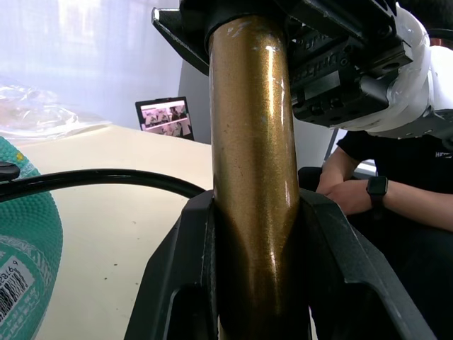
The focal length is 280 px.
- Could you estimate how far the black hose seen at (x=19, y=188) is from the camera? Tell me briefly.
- Looks like 4.2 in.
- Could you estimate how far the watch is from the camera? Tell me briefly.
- Looks like 24.1 in.
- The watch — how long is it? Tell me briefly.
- 2.8 in.
